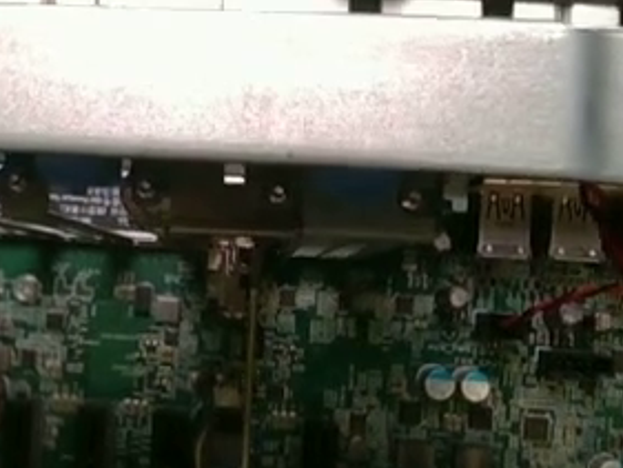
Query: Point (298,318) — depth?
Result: roughly 24.3 cm
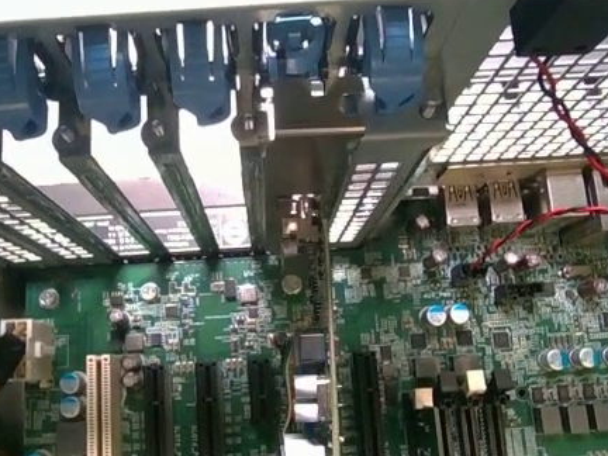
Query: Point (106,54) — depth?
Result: roughly 11.0 cm
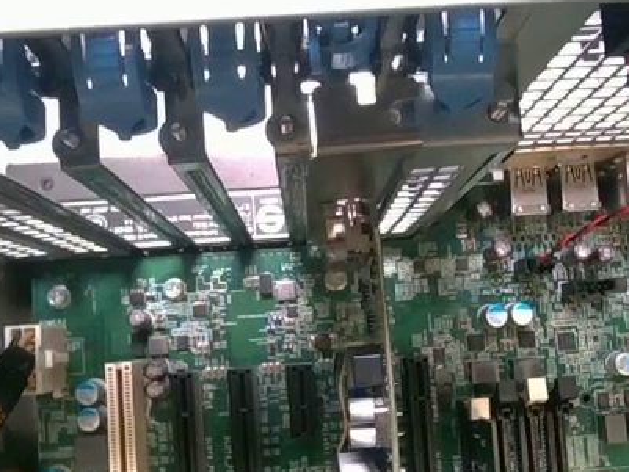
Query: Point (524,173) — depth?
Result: roughly 21.3 cm
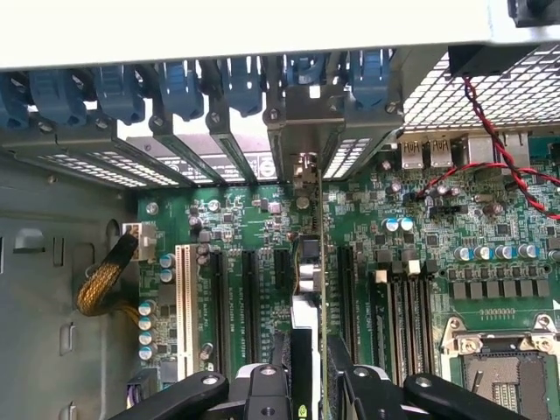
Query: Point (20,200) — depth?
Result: roughly 14.0 cm
